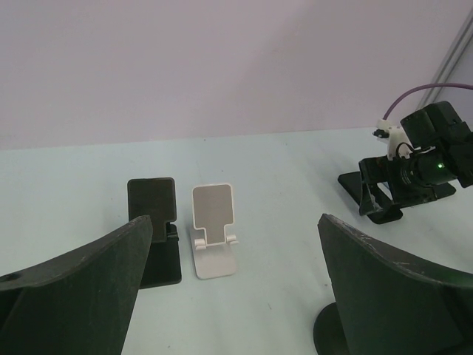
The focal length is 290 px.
Q1. If you guide a person sharing the camera's view toward the black mount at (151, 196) by clock directions, with 12 straight ahead, is it closer to 9 o'clock or 3 o'clock?
A1. 9 o'clock

Q2. If the camera panned left, would the black mount's distance from the centre of the view grow?
A2. no

